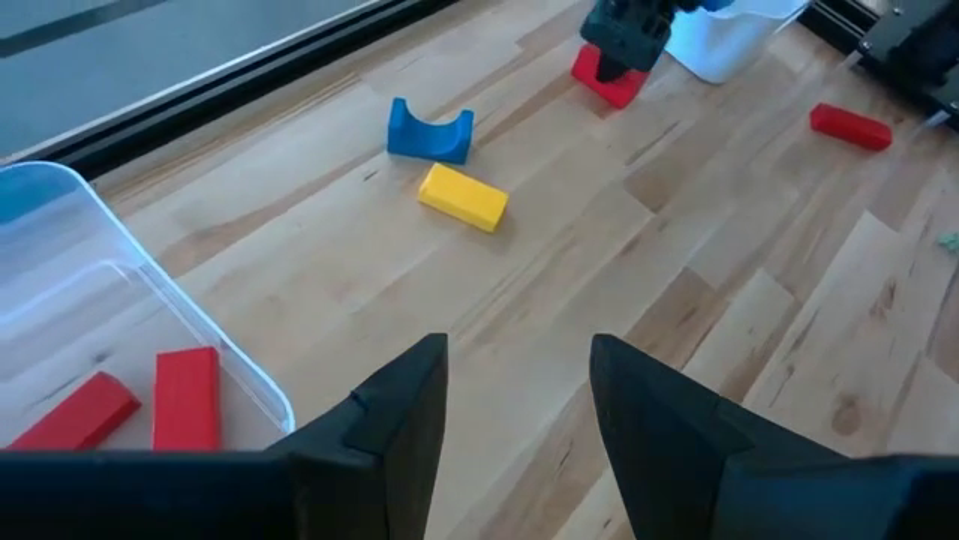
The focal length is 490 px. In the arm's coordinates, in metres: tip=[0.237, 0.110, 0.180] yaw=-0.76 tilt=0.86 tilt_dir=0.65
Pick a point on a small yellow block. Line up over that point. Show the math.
Small yellow block: at (454, 194)
Going straight down, the gripper lands at: (439, 466)
Error right in the picture ≈ 0.001 m
Error up in the picture ≈ 0.182 m
Picture right, in the arm's axes = (cos(yaw), sin(yaw)) = (cos(-0.76), sin(-0.76)) = (0.725, -0.689)
Picture up, in the arm's axes = (-sin(yaw), cos(yaw)) = (0.689, 0.725)
Move = error right * picture right + error up * picture up = 0.001 * (0.725, -0.689) + 0.182 * (0.689, 0.725) = (0.126, 0.131) m
New position = tip + move = (0.237, 0.110) + (0.126, 0.131) = (0.363, 0.241) m
Distance to move = sqrt(0.126^2 + 0.131^2) = 0.182 m
Lined up before moving (within 0.02 m)? 0.182 >= 0.02, so no
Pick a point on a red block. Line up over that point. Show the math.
Red block: at (188, 368)
Going straight down, the gripper lands at: (439, 466)
Error right in the picture ≈ -0.142 m
Error up in the picture ≈ 0.045 m
Picture right, in the arm's axes = (cos(yaw), sin(yaw)) = (cos(-0.76), sin(-0.76)) = (0.725, -0.689)
Picture up, in the arm's axes = (-sin(yaw), cos(yaw)) = (0.689, 0.725)
Move = error right * picture right + error up * picture up = -0.142 * (0.725, -0.689) + 0.045 * (0.689, 0.725) = (-0.072, 0.130) m
New position = tip + move = (0.237, 0.110) + (-0.072, 0.130) = (0.165, 0.240) m
Distance to move = sqrt((-0.072)^2 + 0.130^2) = 0.149 m
Lined up before moving (within 0.02 m)? 0.149 >= 0.02, so no
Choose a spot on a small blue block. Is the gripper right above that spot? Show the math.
Small blue block: at (417, 140)
Going straight down, the gripper lands at: (439, 466)
Error right in the picture ≈ -0.029 m
Error up in the picture ≈ 0.231 m
Picture right, in the arm's axes = (cos(yaw), sin(yaw)) = (cos(-0.76), sin(-0.76)) = (0.725, -0.689)
Picture up, in the arm's axes = (-sin(yaw), cos(yaw)) = (0.689, 0.725)
Move = error right * picture right + error up * picture up = -0.029 * (0.725, -0.689) + 0.231 * (0.689, 0.725) = (0.138, 0.187) m
New position = tip + move = (0.237, 0.110) + (0.138, 0.187) = (0.375, 0.297) m
Distance to move = sqrt(0.138^2 + 0.187^2) = 0.232 m
Lined up (within 0.02 m)? 0.232 >= 0.02, so no
